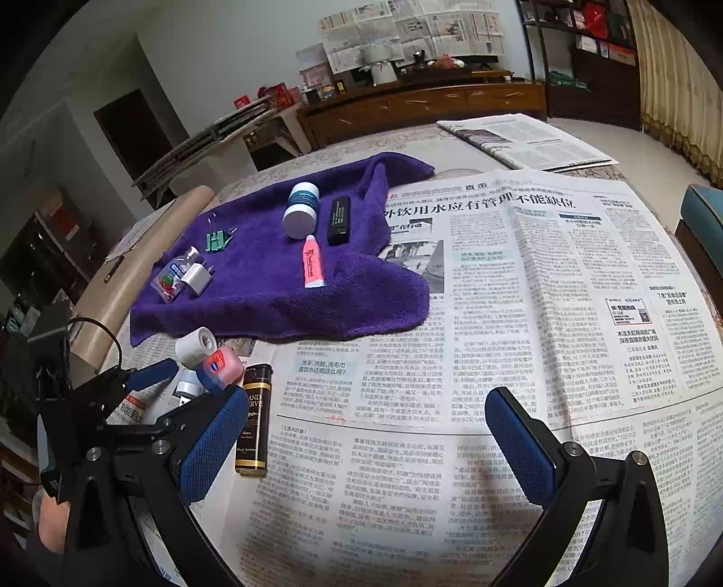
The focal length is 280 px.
Q: Are the camera and the spot at (591,300) separated by more than 6 centimetres?
A: yes
Q: Is the camera closer to the spot at (304,118) than to the spot at (418,436)?
A: no
Q: How far into the scene is the spot at (183,161), counting from the camera? Answer in a sentence.
A: From where the picture was taken, the spot at (183,161) is about 113.1 centimetres away.
Q: Between the spot at (287,529) and the spot at (199,170), what's closest to the camera? Answer in a sentence.
A: Depth-wise, of the spot at (287,529) and the spot at (199,170), the nearer is the spot at (287,529).
Q: Tell me how far it is between the spot at (287,529) and the spot at (418,436). Answer in a sentence.
A: In the real scene, the spot at (287,529) and the spot at (418,436) are separated by 9.7 centimetres, point to point.
Q: The spot at (312,449) — depth? Answer in a sentence.
A: The camera sees the spot at (312,449) at a depth of 15.0 centimetres.
Q: Could you tell me how far apart the spot at (199,170) and the spot at (312,449) really are? Answer in a sentence.
A: The distance from the spot at (199,170) to the spot at (312,449) is 165.5 centimetres.
